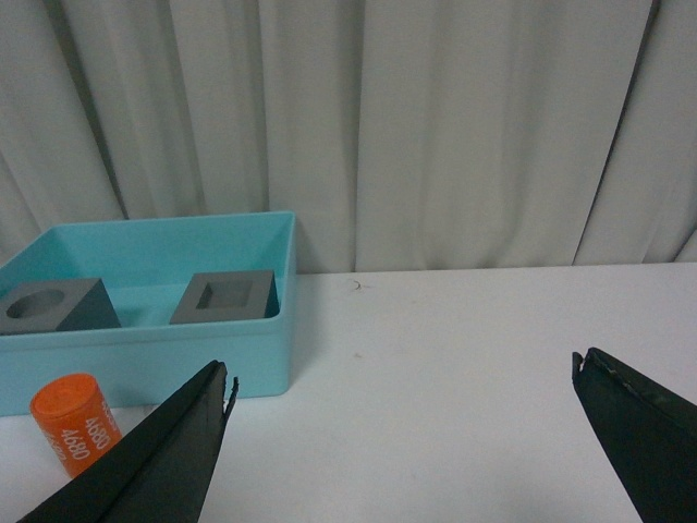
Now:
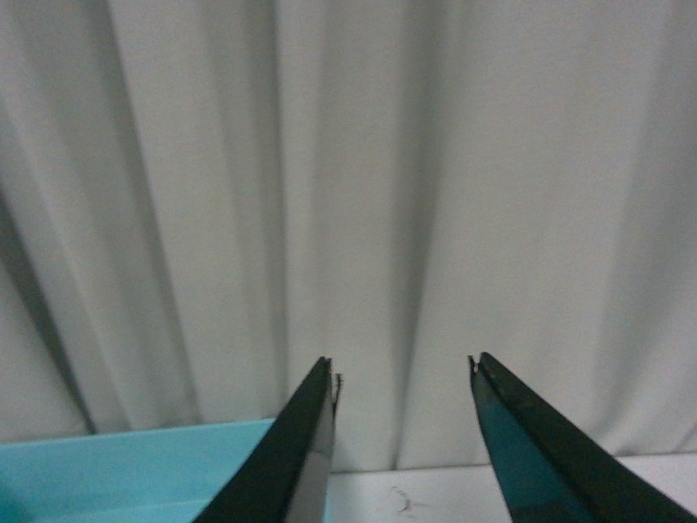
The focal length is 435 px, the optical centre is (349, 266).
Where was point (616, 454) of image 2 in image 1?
[528, 264]
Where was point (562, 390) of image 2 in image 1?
[477, 198]
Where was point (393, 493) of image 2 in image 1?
[350, 281]
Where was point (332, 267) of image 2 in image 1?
[298, 74]
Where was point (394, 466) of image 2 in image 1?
[354, 267]
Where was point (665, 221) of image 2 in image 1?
[539, 46]
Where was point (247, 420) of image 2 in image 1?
[241, 215]
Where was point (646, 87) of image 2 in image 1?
out of view
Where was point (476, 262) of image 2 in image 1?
[397, 68]
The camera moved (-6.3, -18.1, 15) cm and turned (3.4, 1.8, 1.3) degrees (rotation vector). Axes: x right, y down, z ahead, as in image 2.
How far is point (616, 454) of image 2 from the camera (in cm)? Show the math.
In image 1: (528, 264)
Lens distortion: small
Corrected for the turn = (528, 264) rotated by (-3.4, -1.8, -1.3) degrees = (513, 286)
Disparity in y = 286 − 454 = -168 px
Pixels from centre = 286 − 266 = 20 px
Depth = (focal length × move down − pixels from centre × move ahead) / disparity = (435 × (-18.1) − 20 × 15) / (-168) = (-7873.5 − 300) / (-168) = -8173.5 / (-168) = 48.7 cm
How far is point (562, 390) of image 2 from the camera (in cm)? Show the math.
In image 1: (477, 198)
Lens distortion: small
Corrected for the turn = (477, 198) rotated by (-3.4, -1.8, -1.3) degrees = (460, 222)
Disparity in y = 222 − 390 = -168 px
Pixels from centre = 222 − 266 = -44 px
Depth = (focal length × move down − pixels from centre × move ahead) / disparity = (435 × (-18.1) − (-44) × 15) / (-168) = (-7873.5 − (-660)) / (-168) = -7213.5 / (-168) = 42.9 cm
